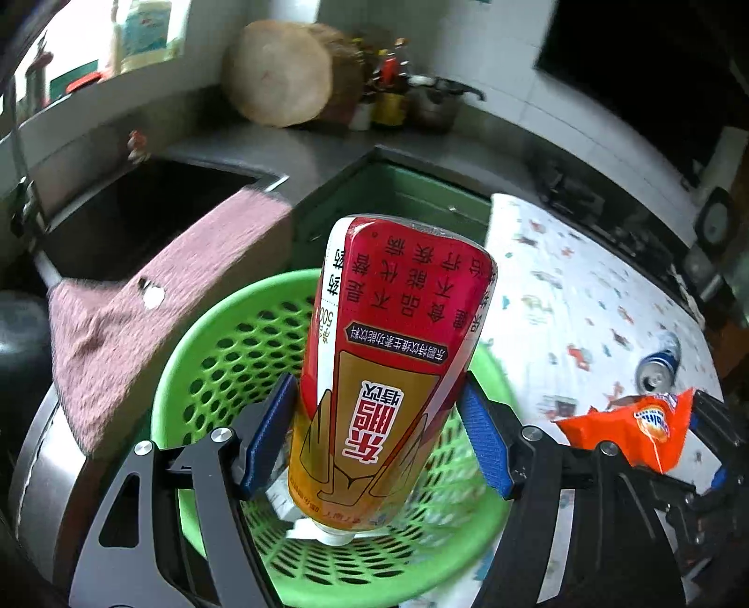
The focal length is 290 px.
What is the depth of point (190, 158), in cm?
43.2
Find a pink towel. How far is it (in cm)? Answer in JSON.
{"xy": [206, 269], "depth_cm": 26.1}
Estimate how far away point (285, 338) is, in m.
0.275
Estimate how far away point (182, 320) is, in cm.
22.1
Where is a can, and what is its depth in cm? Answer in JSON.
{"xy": [404, 290], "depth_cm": 8.7}
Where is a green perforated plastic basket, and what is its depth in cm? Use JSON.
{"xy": [232, 355], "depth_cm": 23.2}
